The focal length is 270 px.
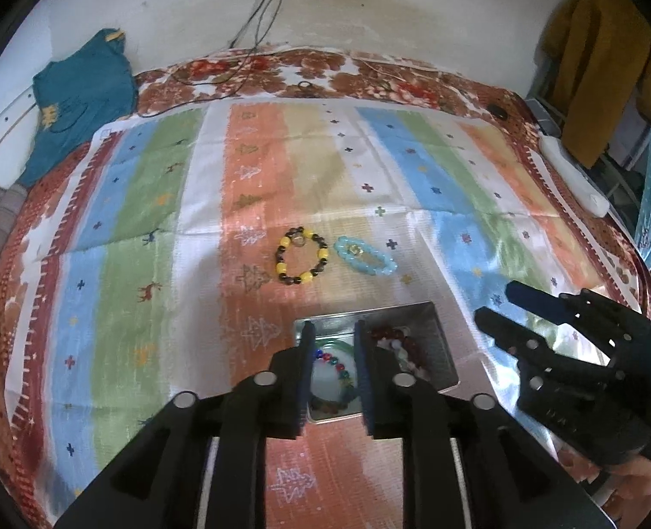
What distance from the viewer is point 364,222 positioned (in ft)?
1.229

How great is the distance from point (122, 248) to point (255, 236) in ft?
0.668

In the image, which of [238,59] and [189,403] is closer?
[189,403]

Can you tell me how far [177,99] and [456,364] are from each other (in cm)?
85.1

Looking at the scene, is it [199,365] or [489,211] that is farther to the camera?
[489,211]

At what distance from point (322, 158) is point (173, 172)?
0.880 feet

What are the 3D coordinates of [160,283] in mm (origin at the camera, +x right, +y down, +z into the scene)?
(-204, 24, 281)

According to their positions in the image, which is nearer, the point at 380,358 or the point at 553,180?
the point at 380,358

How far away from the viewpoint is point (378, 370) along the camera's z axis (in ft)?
0.286

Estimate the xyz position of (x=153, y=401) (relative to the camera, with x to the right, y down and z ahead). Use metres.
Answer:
(-0.179, 0.140, 0.203)

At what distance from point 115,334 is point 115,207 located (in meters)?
0.230

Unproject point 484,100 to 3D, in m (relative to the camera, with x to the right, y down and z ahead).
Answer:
(0.628, -0.658, 0.763)

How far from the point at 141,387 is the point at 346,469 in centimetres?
22.5

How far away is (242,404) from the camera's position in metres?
0.067

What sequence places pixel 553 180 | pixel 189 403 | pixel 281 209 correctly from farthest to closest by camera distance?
pixel 553 180, pixel 281 209, pixel 189 403

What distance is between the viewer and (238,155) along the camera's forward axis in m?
0.425

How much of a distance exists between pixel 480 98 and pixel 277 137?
34.33 inches

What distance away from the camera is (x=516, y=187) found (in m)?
0.533

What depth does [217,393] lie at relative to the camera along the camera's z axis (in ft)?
0.733

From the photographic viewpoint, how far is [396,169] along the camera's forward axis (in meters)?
0.459

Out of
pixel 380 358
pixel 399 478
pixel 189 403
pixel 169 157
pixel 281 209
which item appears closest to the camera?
pixel 189 403

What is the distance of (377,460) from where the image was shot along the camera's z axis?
205 mm

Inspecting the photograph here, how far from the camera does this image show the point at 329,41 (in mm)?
682
